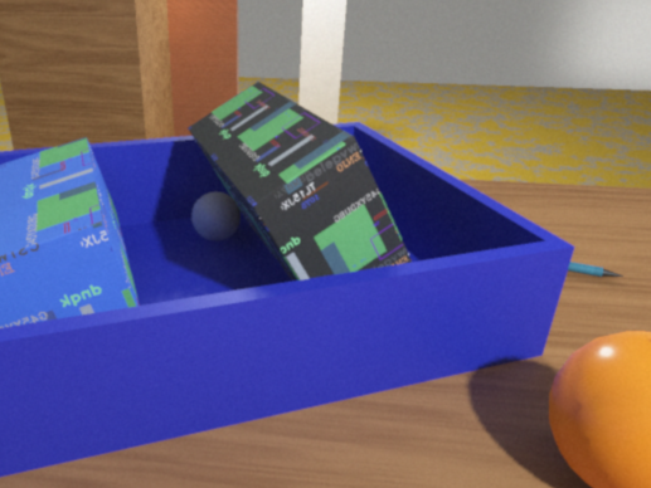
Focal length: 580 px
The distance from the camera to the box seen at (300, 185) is 31.1 cm.
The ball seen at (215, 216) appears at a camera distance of 44.5 cm.
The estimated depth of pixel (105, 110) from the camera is 159.1 cm.
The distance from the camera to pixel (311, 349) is 29.3 cm.
